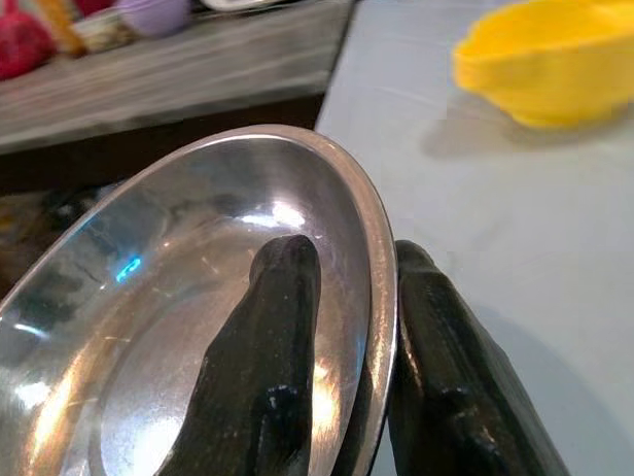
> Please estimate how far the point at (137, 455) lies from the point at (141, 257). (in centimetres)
Around 8.3 centimetres
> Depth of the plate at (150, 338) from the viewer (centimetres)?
Around 17.0 centimetres
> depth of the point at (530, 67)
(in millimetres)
Around 204 millimetres
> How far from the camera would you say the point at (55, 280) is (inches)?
Around 6.9 inches
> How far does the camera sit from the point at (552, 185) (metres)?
Around 0.203 metres
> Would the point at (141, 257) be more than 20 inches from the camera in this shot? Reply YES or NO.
NO
